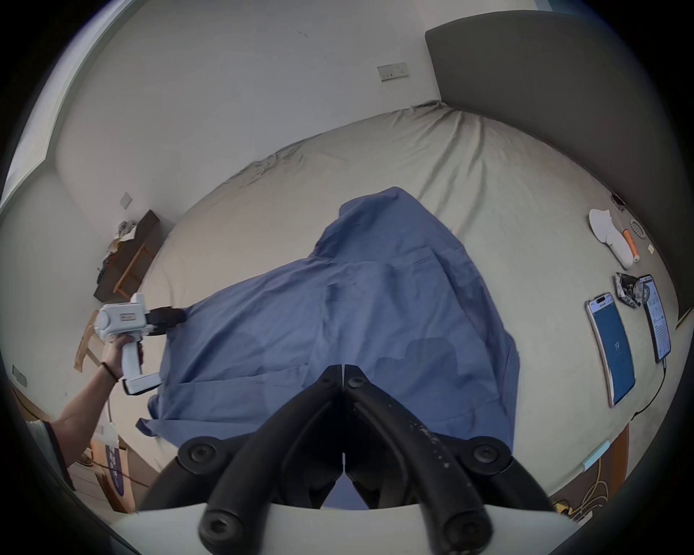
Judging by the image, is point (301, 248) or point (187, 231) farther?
point (187, 231)

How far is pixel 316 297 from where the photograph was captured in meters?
0.292

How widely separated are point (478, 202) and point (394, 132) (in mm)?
551

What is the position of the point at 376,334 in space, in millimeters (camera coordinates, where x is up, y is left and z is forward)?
(-64, -33, 225)

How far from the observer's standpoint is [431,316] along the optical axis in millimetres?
216

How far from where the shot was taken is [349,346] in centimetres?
22.7

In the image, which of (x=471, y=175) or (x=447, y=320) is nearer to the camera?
(x=447, y=320)

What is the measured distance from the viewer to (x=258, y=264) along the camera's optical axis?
1.348 ft

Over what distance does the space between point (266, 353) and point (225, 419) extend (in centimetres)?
12.5

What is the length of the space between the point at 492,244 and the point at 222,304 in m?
0.491

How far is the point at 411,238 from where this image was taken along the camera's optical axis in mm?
295

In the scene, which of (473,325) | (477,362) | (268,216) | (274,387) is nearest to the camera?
(477,362)

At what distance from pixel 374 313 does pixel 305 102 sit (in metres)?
1.235

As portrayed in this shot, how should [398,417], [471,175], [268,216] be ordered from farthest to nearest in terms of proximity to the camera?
[268,216], [471,175], [398,417]

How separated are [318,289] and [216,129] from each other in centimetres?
132.1

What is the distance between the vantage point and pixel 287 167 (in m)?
0.780

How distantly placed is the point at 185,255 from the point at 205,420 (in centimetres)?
67.7

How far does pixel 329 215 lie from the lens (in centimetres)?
42.8

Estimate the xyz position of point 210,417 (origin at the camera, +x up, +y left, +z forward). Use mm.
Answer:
(-215, 210, 221)

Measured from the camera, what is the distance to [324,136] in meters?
0.946

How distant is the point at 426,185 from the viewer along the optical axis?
38.3cm

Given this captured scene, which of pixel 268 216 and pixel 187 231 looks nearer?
pixel 268 216

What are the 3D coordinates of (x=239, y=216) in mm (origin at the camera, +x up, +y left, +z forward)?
(212, 375, 629)
